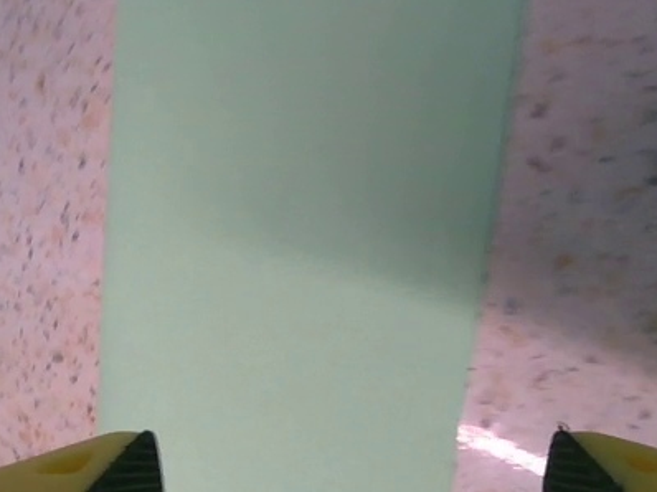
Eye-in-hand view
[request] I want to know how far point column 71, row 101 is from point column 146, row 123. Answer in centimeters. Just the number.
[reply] 2.6
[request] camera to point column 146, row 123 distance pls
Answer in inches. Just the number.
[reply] 6.4
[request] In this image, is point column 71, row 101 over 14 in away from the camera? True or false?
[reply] False
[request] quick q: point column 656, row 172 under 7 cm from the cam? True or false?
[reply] False
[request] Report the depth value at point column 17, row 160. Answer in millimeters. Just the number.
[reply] 187
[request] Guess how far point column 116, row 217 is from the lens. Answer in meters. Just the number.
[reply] 0.173
